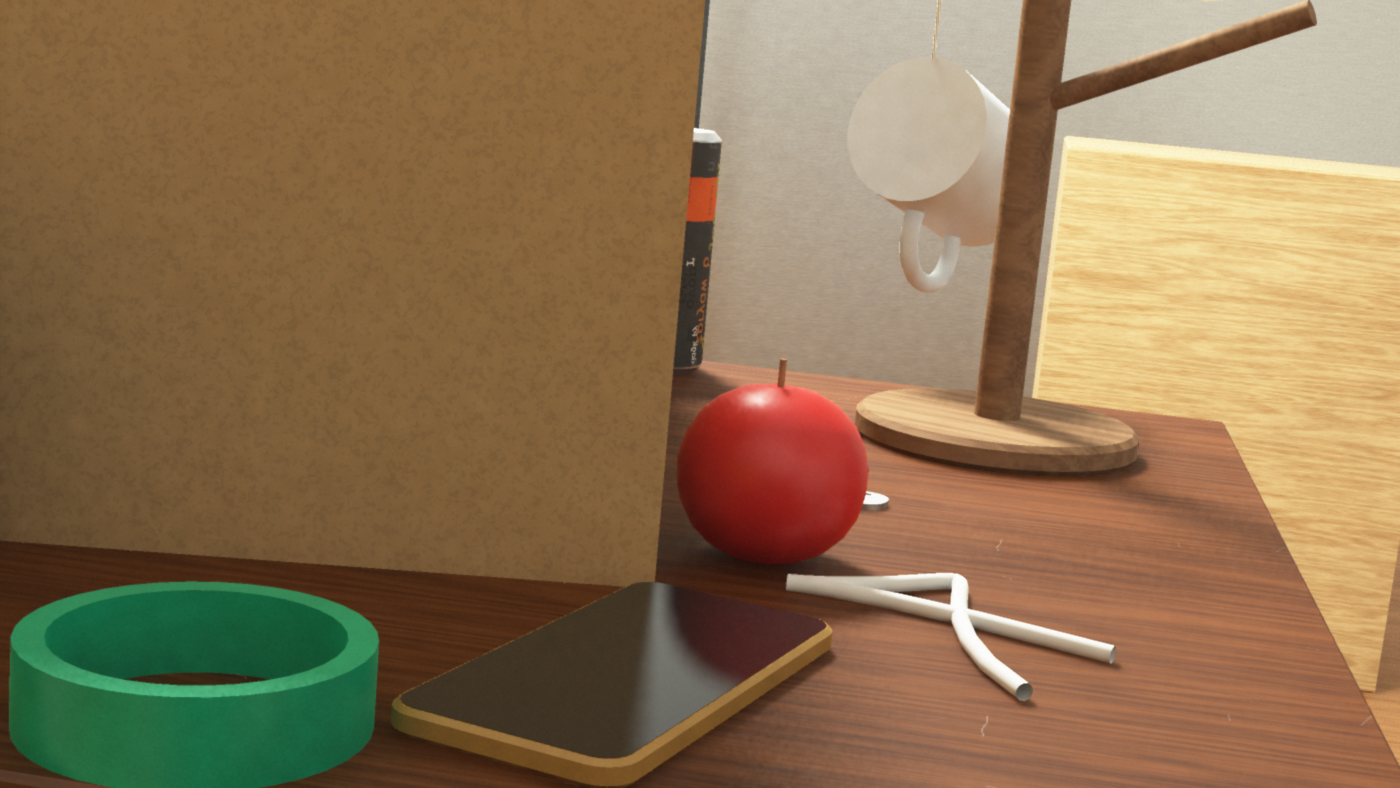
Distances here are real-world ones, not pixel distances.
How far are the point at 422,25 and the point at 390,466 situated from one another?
0.479ft

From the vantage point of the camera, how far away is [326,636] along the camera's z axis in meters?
0.517

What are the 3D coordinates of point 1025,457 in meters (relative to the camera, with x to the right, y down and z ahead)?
(0.150, 0.029, 0.874)

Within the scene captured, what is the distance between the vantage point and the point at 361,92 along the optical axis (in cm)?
61.3

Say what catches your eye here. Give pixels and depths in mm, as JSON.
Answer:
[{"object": "mug", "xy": [932, 157], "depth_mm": 991}]

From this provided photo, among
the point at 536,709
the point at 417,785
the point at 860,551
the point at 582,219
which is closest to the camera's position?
the point at 417,785

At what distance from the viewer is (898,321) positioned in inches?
172.92

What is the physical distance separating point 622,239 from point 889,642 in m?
0.158

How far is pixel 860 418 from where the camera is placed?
3.048 feet

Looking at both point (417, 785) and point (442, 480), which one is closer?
point (417, 785)

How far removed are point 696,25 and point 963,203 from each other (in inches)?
16.46

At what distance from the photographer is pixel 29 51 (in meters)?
0.607

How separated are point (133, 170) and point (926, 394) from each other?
1.577 ft

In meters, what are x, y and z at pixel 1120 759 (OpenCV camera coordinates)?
(0.117, 0.102, 0.528)

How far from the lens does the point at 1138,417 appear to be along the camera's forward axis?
1.050 m

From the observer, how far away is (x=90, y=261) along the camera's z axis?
620 mm

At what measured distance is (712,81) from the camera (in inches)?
162.13

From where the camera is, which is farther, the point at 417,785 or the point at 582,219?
the point at 582,219
